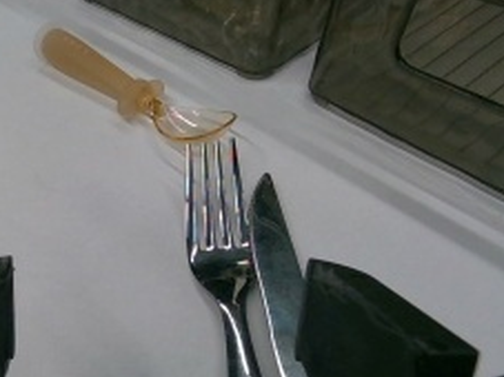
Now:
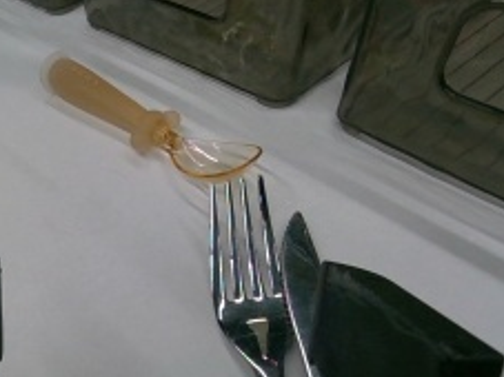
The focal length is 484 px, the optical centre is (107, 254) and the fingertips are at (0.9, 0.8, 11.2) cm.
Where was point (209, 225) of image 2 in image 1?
[185, 180]
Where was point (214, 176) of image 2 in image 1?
[191, 138]
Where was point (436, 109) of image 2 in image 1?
[397, 83]
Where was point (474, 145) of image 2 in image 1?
[428, 116]
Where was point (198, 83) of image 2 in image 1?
[183, 55]
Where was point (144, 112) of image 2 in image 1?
[130, 81]
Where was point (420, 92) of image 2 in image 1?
[384, 67]
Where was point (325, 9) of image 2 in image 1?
out of view
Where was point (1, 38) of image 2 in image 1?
out of view
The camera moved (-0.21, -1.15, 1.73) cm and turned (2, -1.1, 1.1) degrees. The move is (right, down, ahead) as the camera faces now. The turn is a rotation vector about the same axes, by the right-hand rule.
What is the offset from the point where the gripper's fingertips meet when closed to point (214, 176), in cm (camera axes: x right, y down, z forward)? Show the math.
In image 1: (191, 138)
Lens distortion: small
Corrected for the turn = (191, 138) rotated by (-2, 1.1, -1.1) degrees = (198, 154)
Disparity in y = 154 - 176 = -22 px
Pixels from centre = 154 - 254 = -100 px
Depth = (focal length * move down - pixels from centre * move ahead) / disparity = (484 * (-1.15) - (-100) * 1.73) / (-22) = (-556.6 - (-173)) / (-22) = -383.6 / (-22) = 17.4 cm
Right of the camera = (x - centre x) * depth / focal length = (214 - 107) * 17.4 / 484 = 3.8 cm
Down from the camera = (y - centre y) * depth / focal length = (176 - 254) * 17.4 / 484 = -2.8 cm
From the fingertips = (right, down, depth) - fingertips = (3.8, -2.8, 17.4) - (0.9, 0.8, 11.2) = (2.9, -3.6, 6.2) cm
Between the fingers? no
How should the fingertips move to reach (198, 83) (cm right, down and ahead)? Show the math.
In image 1: (183, 55)
Lens distortion: small, but the parallax is too slight for a reliable depth
Depth ≈ 24.1 cm
Right of the camera = (x - centre x) * depth / focal length = (198 - 107) * 24.1 / 484 = 4.5 cm
Down from the camera = (y - centre y) * depth / focal length = (83 - 254) * 24.1 / 484 = -8.5 cm
From the fingertips = (right, down, depth) - fingertips = (4.5, -8.5, 24.1) - (0.9, 0.8, 11.2) = (3.6, -9.3, 12.9) cm
Between the fingers? no
